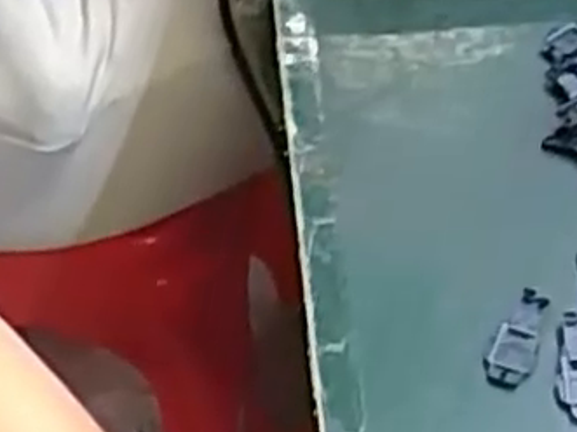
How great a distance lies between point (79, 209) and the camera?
764 mm

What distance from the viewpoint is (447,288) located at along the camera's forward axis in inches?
15.75

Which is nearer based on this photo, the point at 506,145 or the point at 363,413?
the point at 363,413

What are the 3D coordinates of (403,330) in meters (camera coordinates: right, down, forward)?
(0.039, 0.039, 0.390)

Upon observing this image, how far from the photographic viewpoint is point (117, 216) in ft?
2.569

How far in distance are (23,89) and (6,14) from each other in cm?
4.7

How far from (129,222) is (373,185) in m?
0.379

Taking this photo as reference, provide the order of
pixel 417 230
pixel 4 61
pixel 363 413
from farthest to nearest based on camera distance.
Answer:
1. pixel 4 61
2. pixel 417 230
3. pixel 363 413

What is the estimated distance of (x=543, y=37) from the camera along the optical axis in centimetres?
48.4

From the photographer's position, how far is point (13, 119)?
67.2 centimetres

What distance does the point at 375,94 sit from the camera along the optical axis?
471 millimetres

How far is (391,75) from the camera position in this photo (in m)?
0.478

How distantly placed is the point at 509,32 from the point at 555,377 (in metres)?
0.177

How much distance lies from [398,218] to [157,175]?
0.364 meters

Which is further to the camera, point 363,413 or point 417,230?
point 417,230

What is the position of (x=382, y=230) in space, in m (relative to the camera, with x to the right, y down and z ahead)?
(0.035, 0.005, 0.424)

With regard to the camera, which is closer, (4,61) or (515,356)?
(515,356)

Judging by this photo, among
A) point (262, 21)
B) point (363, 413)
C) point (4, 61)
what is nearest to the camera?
point (363, 413)

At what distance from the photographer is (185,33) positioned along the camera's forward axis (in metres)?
0.687

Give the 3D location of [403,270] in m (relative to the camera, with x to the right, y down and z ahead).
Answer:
(0.041, 0.020, 0.411)

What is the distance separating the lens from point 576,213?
419 mm

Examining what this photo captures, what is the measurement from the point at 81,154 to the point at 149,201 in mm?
98

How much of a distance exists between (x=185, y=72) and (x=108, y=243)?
0.159 m
